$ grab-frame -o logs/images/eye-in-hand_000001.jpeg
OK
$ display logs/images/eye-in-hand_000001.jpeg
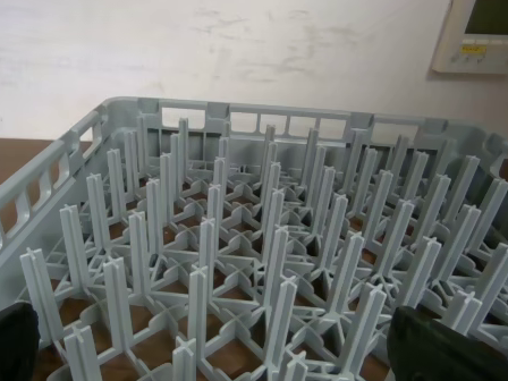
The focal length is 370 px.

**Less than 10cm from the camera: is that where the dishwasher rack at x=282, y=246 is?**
Nope

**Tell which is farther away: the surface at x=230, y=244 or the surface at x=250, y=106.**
surface at x=250, y=106

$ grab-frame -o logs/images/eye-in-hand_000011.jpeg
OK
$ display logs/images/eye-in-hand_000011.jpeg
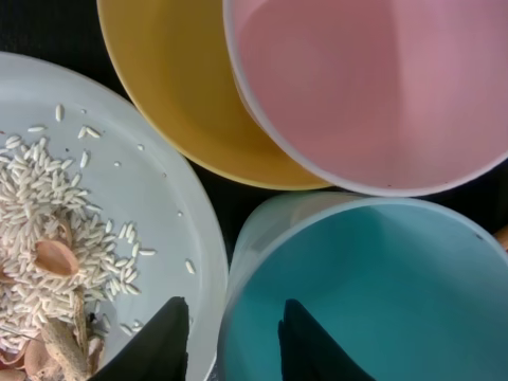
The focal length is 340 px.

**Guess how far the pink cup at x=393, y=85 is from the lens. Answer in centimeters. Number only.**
13.5

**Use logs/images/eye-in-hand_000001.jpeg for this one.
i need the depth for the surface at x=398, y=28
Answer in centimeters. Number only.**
58.4

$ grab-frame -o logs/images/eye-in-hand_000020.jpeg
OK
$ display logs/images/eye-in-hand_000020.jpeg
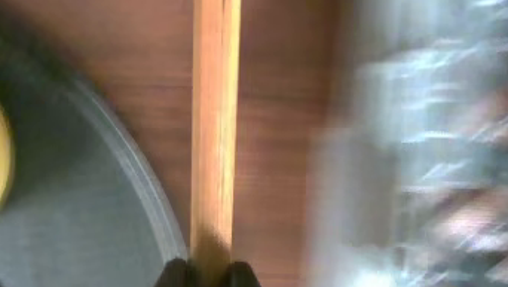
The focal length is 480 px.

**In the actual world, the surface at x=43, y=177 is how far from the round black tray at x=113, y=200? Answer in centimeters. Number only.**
3.7

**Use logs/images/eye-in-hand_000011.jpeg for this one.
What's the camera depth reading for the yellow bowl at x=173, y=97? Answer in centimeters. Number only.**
14.1

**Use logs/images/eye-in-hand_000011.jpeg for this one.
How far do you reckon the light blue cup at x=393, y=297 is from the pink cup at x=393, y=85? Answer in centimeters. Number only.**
8.2

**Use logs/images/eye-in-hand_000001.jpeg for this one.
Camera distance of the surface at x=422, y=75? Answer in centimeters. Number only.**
62.4

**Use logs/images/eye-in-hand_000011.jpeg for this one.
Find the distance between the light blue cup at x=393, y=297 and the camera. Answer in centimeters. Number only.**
13.8

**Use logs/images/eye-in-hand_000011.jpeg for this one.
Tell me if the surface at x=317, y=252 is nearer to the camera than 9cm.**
Nope

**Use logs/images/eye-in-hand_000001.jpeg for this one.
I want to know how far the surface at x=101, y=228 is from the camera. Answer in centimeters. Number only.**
32.6

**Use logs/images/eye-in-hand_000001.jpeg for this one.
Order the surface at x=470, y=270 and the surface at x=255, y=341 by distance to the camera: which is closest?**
surface at x=255, y=341

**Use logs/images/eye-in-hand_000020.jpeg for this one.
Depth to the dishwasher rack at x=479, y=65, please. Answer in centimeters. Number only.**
23.5

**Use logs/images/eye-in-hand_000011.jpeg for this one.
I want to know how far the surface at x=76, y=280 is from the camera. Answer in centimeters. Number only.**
14.4

